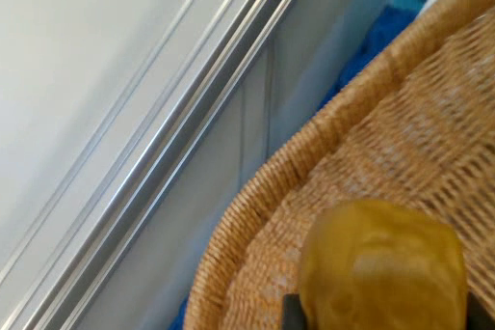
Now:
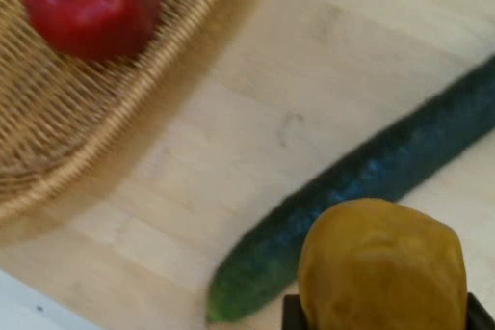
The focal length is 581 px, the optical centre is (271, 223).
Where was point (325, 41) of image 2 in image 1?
out of view
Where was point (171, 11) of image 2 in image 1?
out of view
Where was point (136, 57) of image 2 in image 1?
out of view
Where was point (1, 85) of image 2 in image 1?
out of view
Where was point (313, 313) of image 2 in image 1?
moved
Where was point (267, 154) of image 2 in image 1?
out of view
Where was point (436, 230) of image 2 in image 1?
moved
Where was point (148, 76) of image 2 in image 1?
out of view
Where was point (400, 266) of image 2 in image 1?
moved
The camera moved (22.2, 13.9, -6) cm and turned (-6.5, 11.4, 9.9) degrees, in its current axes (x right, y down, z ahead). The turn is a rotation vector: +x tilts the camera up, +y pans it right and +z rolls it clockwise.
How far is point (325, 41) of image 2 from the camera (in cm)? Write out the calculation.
In image 1: out of view, so can't triangulate
Depth ≈ 35.7 cm
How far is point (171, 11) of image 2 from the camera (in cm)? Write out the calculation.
In image 1: out of view, so can't triangulate
Depth ≈ 36.1 cm
